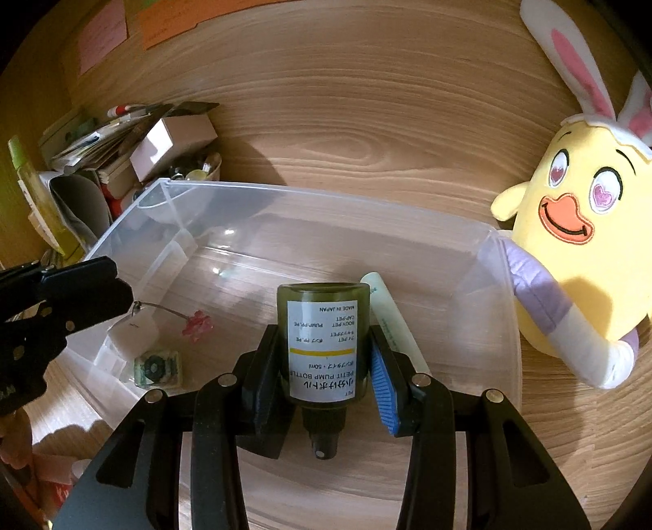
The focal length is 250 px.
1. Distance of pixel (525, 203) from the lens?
about 14 cm
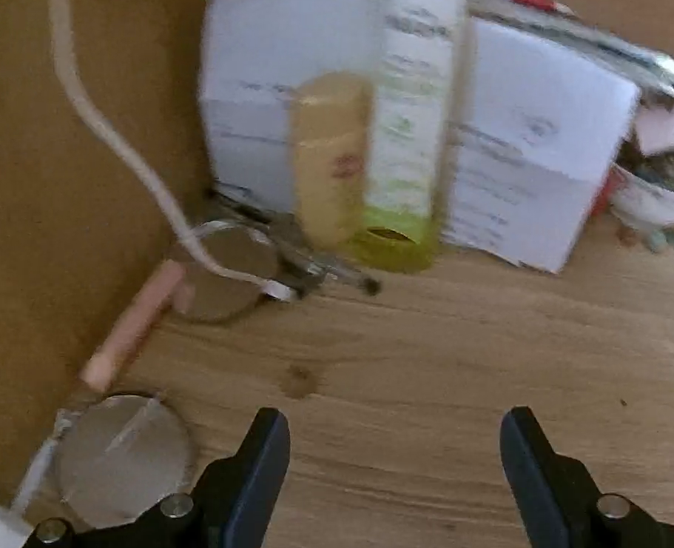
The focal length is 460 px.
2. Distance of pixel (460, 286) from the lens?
about 26 cm
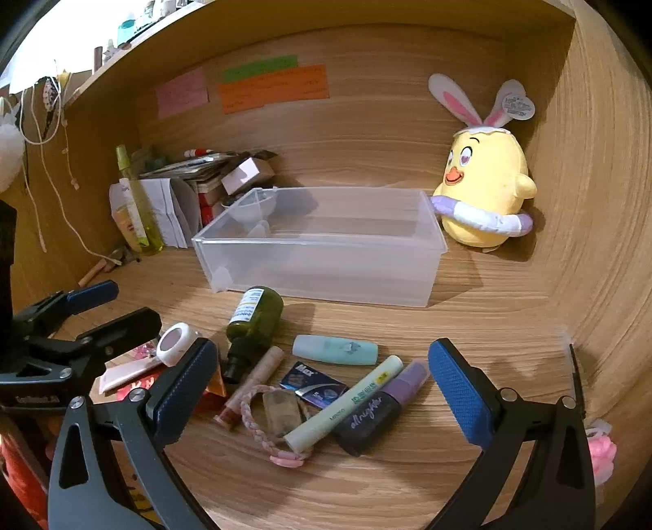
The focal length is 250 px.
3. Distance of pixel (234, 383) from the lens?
about 18 cm
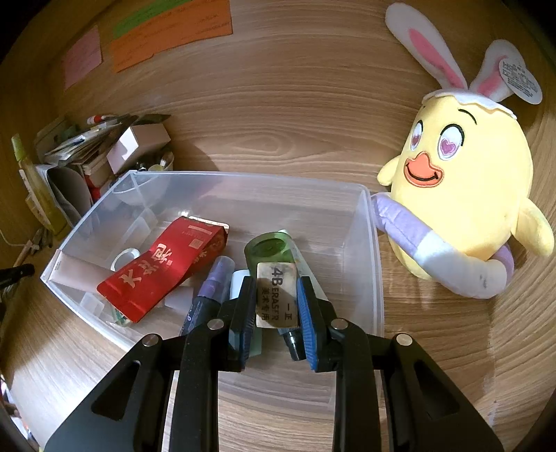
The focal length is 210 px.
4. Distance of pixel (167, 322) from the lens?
about 16 cm
